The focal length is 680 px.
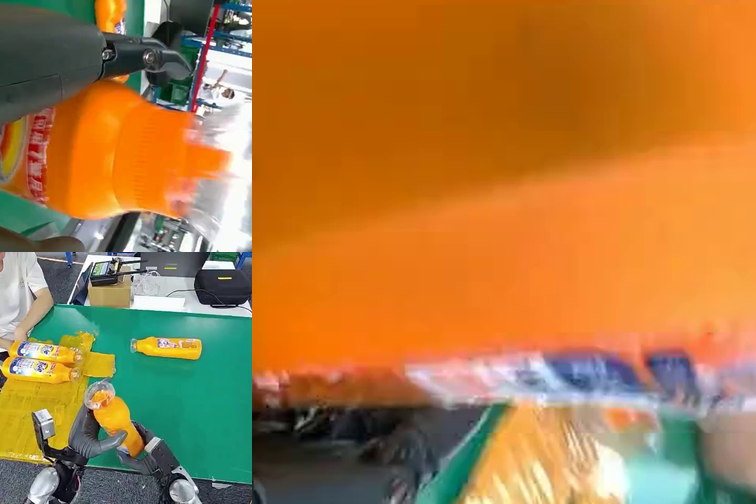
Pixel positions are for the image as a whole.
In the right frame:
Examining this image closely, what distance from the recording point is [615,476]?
607mm

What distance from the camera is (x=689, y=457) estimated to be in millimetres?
813

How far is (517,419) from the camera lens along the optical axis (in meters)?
0.441

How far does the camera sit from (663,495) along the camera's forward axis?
0.748 meters

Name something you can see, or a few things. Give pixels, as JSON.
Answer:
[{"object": "bottle", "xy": [539, 140]}]

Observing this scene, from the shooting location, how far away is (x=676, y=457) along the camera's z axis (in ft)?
2.532
